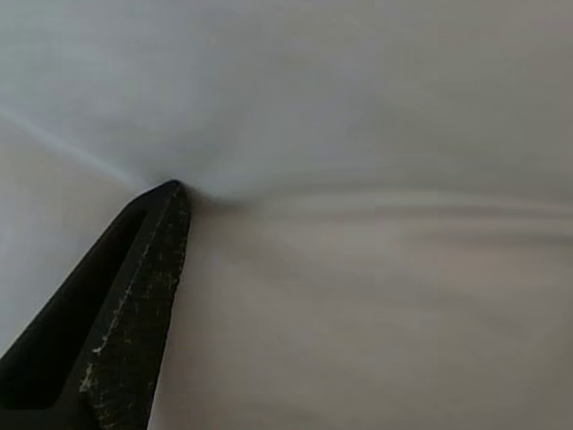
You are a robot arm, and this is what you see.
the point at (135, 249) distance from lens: 10.8 cm.
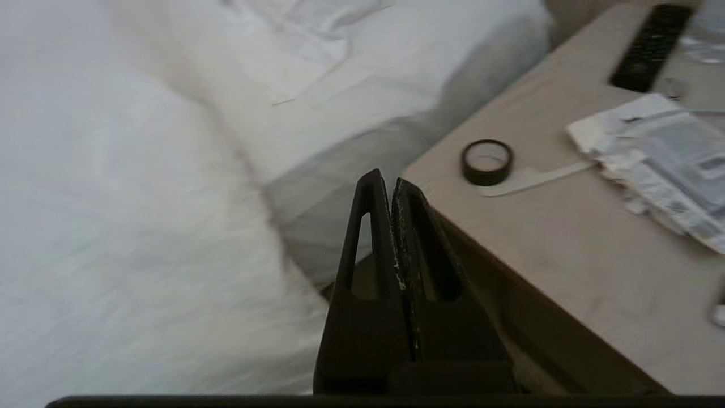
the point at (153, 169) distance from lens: 31.4 cm.
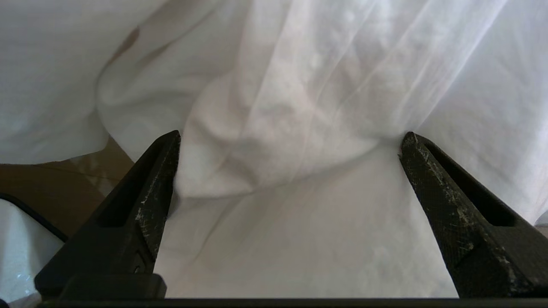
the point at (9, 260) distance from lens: 25.7 cm.
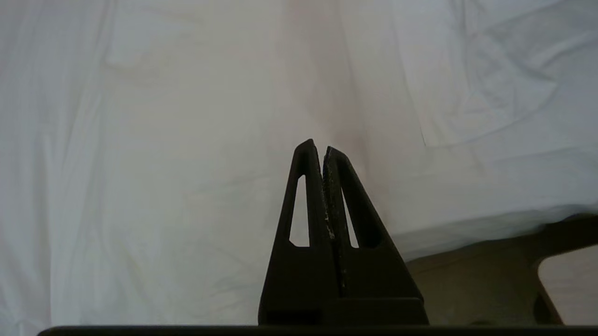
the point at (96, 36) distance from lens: 40.9 cm.
